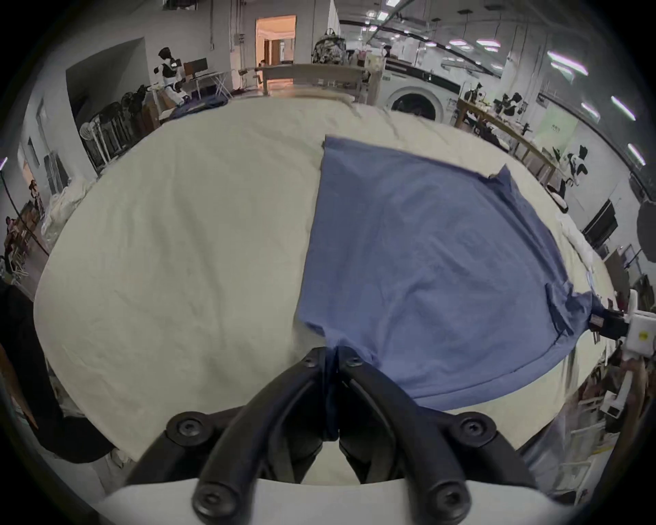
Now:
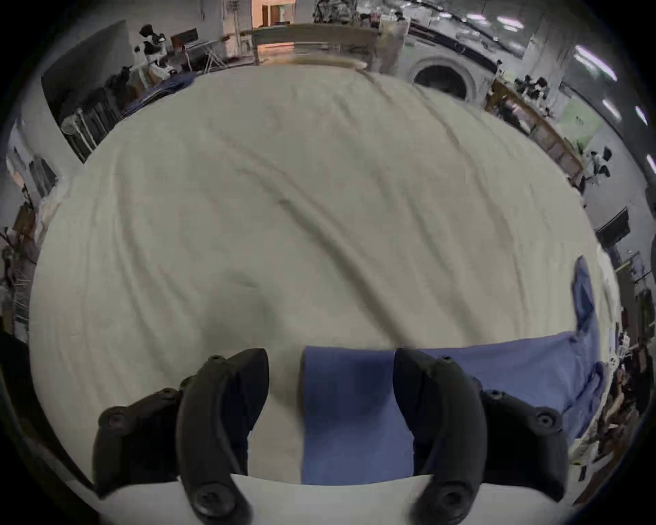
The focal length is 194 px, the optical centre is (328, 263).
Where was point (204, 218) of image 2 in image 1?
[270, 152]
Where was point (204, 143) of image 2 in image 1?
[260, 132]
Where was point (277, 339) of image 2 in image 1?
[306, 179]
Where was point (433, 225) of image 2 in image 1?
[375, 160]
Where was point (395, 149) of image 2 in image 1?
[359, 138]
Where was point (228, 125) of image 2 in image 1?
[271, 127]
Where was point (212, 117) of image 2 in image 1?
[259, 123]
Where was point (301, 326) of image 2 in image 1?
[316, 177]
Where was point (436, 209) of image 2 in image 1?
[377, 156]
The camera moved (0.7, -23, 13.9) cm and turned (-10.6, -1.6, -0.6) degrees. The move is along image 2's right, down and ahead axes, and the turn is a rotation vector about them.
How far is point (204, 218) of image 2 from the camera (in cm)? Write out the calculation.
Same point in image 1: (270, 152)
Lens distortion: too large to triangulate
Estimated depth ≈ 14.4 cm
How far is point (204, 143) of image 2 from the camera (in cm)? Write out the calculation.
Same point in image 1: (260, 132)
Lens distortion: too large to triangulate
Estimated depth ≈ 18.4 cm
